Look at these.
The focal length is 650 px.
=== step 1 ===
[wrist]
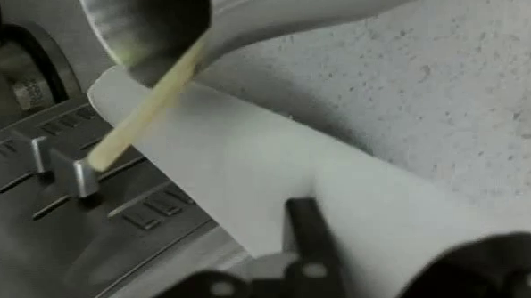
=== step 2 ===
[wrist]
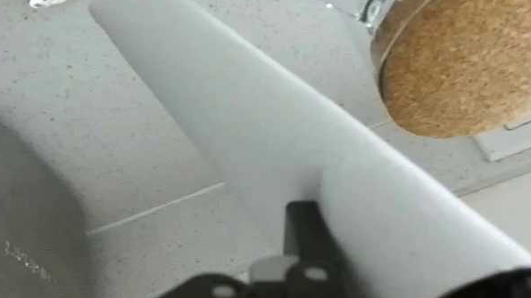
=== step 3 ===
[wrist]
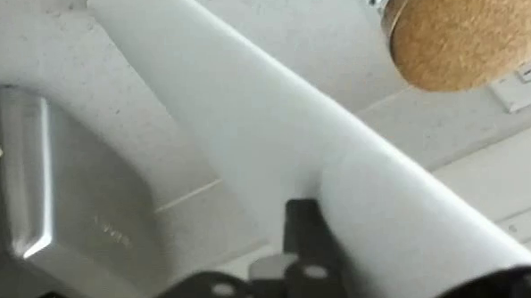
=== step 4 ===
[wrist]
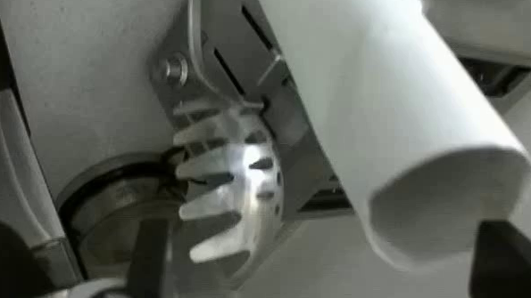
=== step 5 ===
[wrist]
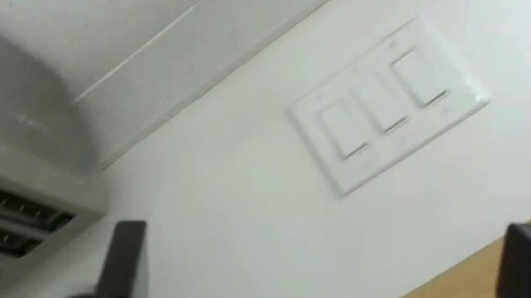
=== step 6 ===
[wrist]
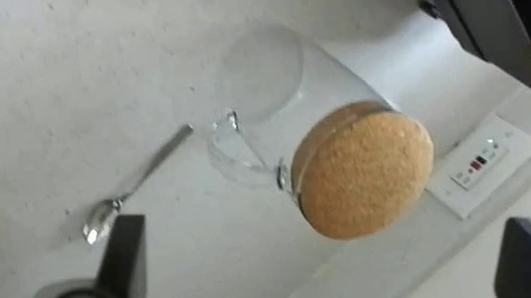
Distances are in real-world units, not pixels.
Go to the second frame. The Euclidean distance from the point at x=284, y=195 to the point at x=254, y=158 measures 0.6 in.
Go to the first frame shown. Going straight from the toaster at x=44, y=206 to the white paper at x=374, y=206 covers 9.6 in.
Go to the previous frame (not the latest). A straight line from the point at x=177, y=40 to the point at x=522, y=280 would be 27.3 in long.
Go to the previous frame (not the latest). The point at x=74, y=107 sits 30.7 in from the camera.
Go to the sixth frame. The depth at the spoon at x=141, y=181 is 26.8 in.
